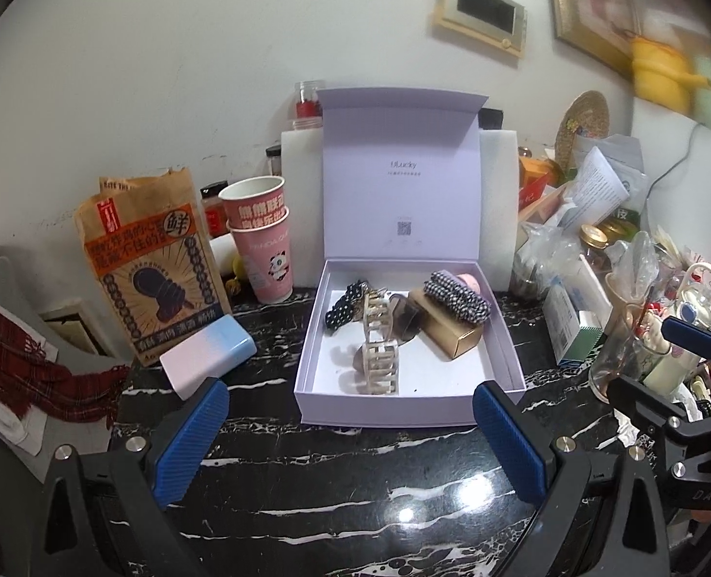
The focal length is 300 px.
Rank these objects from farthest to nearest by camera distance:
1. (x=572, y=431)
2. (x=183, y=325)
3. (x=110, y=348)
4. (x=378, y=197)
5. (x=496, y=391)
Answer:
(x=110, y=348) → (x=378, y=197) → (x=183, y=325) → (x=572, y=431) → (x=496, y=391)

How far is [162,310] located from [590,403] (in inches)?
22.18

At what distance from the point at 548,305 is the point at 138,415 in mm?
596

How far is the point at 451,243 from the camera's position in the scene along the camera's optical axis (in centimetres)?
41.0

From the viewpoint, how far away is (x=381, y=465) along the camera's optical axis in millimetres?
249

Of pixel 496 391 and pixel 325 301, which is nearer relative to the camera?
pixel 496 391

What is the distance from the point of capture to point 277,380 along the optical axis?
0.333 meters

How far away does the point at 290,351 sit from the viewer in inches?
14.61

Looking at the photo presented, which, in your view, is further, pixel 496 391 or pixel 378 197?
pixel 378 197

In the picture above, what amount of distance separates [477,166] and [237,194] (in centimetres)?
34.4

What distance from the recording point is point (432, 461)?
0.249 m

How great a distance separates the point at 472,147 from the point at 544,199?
5.47 inches

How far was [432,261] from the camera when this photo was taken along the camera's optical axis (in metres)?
0.419

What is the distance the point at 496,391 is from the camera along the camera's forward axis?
97 mm

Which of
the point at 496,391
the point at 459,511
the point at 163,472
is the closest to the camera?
the point at 163,472

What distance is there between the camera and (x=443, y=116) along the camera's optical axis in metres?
0.362

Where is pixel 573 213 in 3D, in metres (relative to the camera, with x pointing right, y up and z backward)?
(0.409, 0.143, -0.433)

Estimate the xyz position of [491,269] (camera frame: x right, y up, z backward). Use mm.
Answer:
(208, 30, -422)

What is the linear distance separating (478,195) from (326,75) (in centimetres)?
37.7

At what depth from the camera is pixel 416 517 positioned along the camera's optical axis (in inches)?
8.00

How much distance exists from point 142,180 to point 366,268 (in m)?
0.330

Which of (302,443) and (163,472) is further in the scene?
(302,443)

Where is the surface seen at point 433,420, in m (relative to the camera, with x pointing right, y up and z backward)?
(0.079, -0.132, -0.270)
